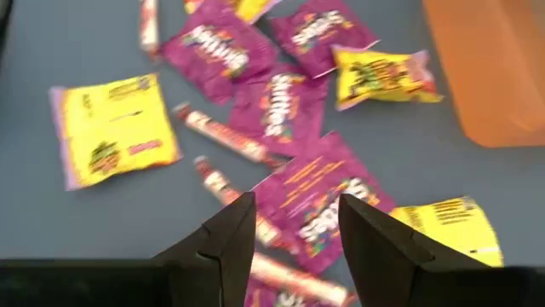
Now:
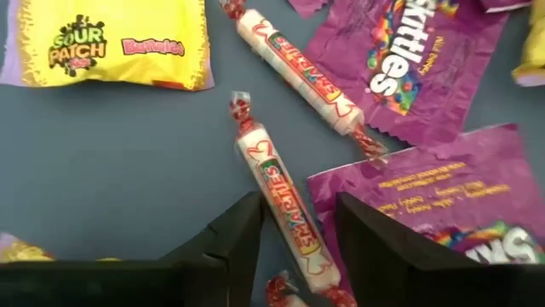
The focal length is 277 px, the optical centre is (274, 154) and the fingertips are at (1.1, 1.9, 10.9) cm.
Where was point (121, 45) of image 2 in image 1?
[128, 151]
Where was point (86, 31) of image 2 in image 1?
[107, 149]
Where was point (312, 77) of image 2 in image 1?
[233, 137]
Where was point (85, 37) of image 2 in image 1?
[108, 152]
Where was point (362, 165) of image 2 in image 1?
[273, 175]
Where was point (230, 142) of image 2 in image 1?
[199, 185]
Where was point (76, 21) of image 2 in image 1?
[101, 145]
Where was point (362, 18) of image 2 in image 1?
[253, 98]
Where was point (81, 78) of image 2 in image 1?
[109, 174]
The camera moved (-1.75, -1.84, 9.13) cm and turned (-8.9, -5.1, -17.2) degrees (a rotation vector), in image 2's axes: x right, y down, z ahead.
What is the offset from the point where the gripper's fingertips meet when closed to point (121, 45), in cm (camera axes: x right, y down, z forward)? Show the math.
Match in image 1: (128, 151)
Lens distortion: small
Without the rotation = (128, 151) rotated by (8.9, 5.1, 17.2) degrees = (168, 70)
Disparity in x = 168 - 121 = 47 px
Pixels from centre = 168 - 274 = -106 px
Depth = (focal length * move right - pixels from centre * move ahead) / disparity = (277 * (-1.75) - (-106) * 9.13) / 47 = (-484.75 - (-967.78)) / 47 = 483.03 / 47 = 10.3 cm
Right of the camera = (x - centre x) * depth / focal length = (121 - 274) * 10.3 / 277 = -5.7 cm
Down from the camera = (y - centre y) * depth / focal length = (45 - 154) * 10.3 / 277 = -4.1 cm
Offset = (right, down, depth) - fingertips = (-5.7, -4.1, 10.3) - (1.1, 1.9, 10.9) = (-6.8, -6.0, -0.6) cm
Between the fingers? no
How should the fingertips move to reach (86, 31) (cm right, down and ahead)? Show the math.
Match in image 1: (107, 149)
Lens distortion: small
Without the rotation = (107, 149) rotated by (8.9, 5.1, 17.2) degrees = (150, 62)
Disparity in x = 150 - 86 = 64 px
Pixels from centre = 150 - 274 = -124 px
Depth = (focal length * move right - pixels from centre * move ahead) / disparity = (277 * (-1.75) - (-124) * 9.13) / 64 = (-484.75 - (-1132.12)) / 64 = 647.37 / 64 = 10.1 cm
Right of the camera = (x - centre x) * depth / focal length = (86 - 274) * 10.1 / 277 = -6.9 cm
Down from the camera = (y - centre y) * depth / focal length = (31 - 154) * 10.1 / 277 = -4.5 cm
Offset = (right, down, depth) - fingertips = (-6.9, -4.5, 10.1) - (1.1, 1.9, 10.9) = (-8.0, -6.4, -0.8) cm
Between the fingers? no
